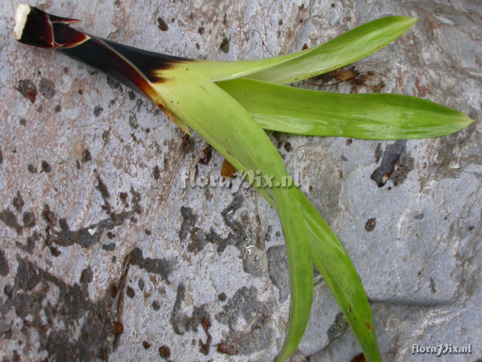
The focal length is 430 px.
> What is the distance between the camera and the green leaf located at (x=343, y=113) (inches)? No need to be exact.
Roughly 10 inches from the viewpoint.
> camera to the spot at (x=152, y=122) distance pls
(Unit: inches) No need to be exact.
It's about 11 inches away.
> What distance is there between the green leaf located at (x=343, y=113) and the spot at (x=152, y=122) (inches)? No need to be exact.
Somewhere around 5 inches.
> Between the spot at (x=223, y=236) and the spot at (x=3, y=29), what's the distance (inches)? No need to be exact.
About 7 inches, straight-line.
